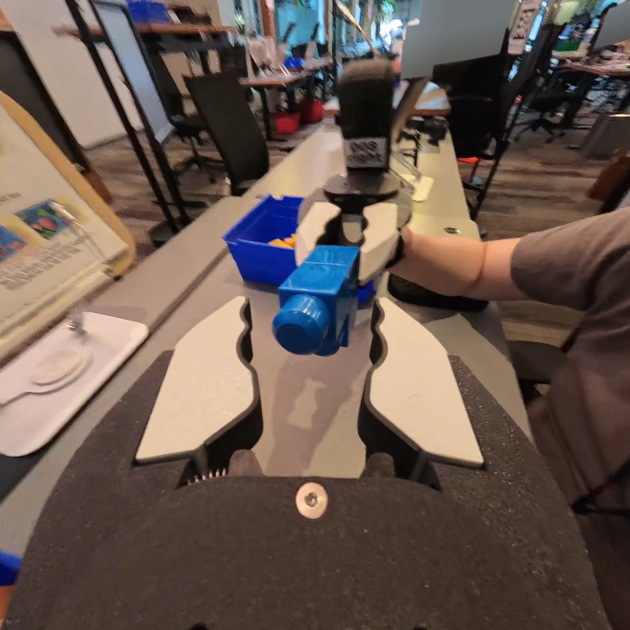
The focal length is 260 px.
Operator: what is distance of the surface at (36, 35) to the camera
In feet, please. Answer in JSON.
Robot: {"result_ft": 10.6}
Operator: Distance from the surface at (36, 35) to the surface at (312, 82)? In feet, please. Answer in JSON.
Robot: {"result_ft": 11.9}
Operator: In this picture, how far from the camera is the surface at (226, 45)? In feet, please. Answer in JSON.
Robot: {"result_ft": 7.6}
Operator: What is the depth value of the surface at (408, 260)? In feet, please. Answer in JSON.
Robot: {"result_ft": 1.3}
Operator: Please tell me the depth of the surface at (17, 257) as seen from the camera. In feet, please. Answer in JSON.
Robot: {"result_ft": 1.0}
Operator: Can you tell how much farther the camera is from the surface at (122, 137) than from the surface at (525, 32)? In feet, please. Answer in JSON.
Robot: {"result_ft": 8.7}
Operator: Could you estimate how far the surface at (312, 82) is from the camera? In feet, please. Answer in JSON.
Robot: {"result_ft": 14.7}
